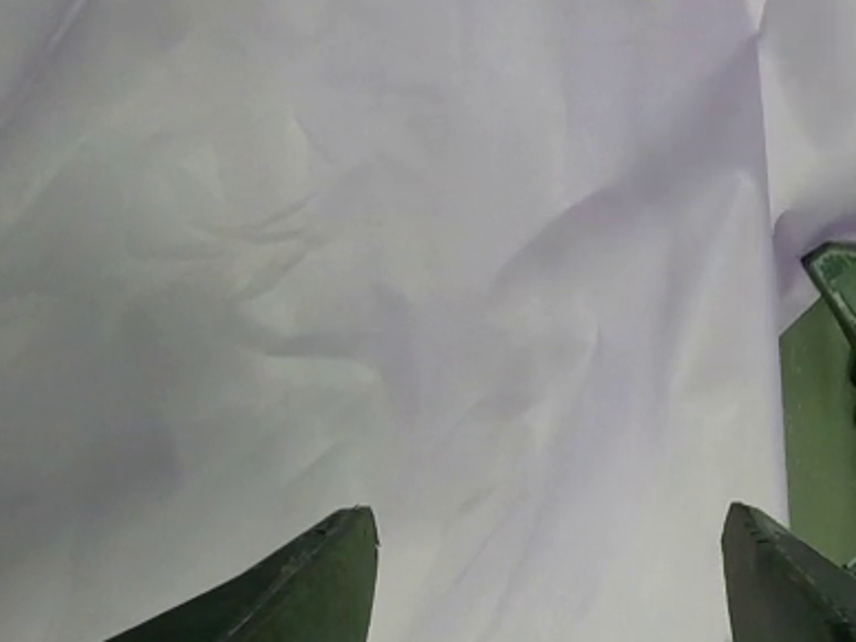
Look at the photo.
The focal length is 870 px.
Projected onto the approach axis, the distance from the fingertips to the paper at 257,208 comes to 5.2 centimeters.
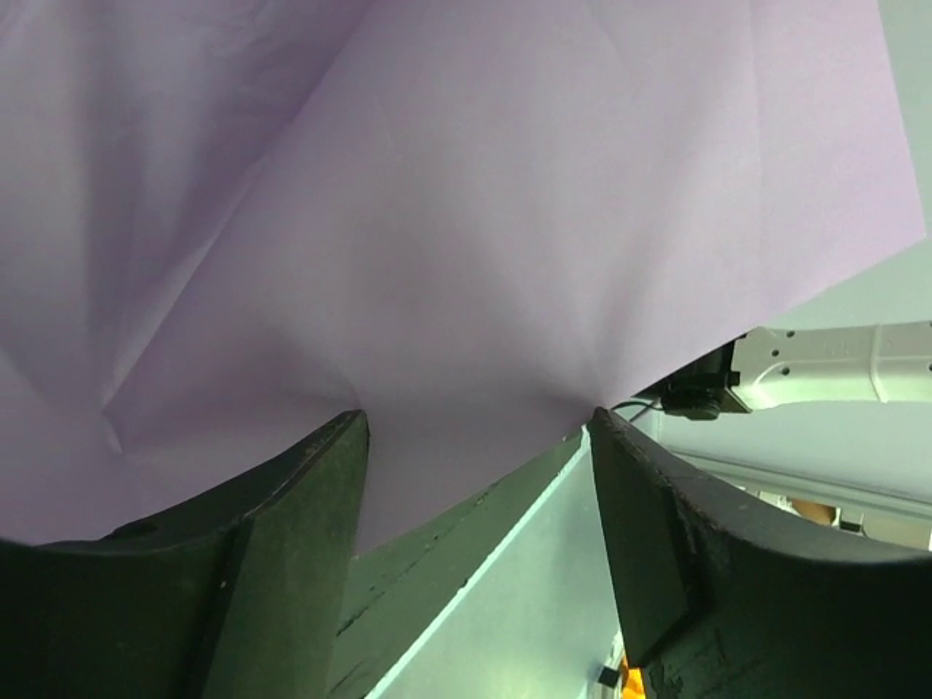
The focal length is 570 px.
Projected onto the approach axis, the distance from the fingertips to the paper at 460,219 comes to 3.3 centimeters.
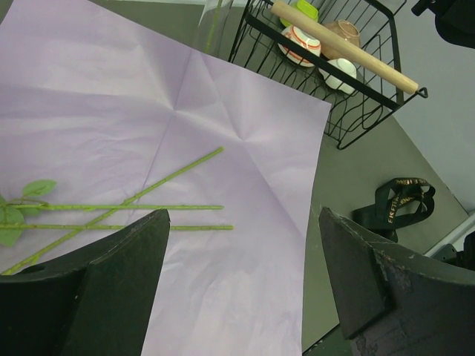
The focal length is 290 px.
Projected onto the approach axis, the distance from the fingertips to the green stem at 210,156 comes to 25.4 centimeters.
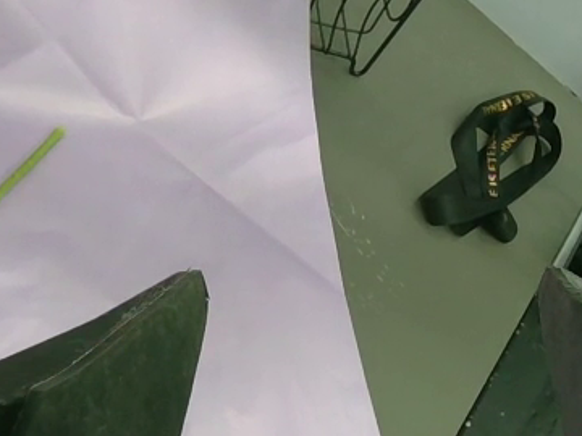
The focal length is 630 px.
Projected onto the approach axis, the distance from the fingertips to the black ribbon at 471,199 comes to 29.0 centimeters.
